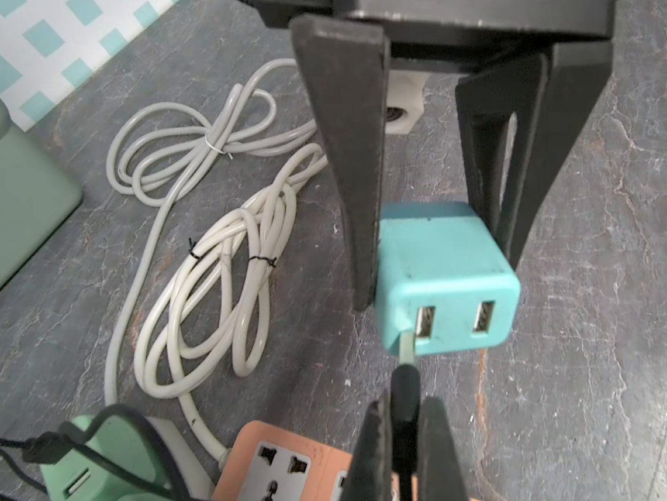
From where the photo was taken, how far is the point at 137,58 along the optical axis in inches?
20.69

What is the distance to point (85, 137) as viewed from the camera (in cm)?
47.1

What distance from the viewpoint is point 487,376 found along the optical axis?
9.60 inches

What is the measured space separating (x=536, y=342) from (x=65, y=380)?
33.7 centimetres

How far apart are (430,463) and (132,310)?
31.7 centimetres

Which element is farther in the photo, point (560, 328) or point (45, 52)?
point (45, 52)

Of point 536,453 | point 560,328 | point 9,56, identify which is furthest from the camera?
point 9,56

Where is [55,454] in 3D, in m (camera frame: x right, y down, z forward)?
(-0.125, 0.087, 0.219)

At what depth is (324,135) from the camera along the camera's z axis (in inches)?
3.60

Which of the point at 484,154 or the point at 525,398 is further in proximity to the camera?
the point at 525,398

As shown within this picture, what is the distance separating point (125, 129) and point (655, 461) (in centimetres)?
50.6

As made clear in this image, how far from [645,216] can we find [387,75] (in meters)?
0.276

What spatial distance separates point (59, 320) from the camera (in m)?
0.365

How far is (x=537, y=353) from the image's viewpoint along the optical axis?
23.9cm

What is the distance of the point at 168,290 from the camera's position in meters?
0.332

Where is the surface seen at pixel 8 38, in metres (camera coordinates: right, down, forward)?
(-0.361, -0.228, 0.499)

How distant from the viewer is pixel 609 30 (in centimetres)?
8.1

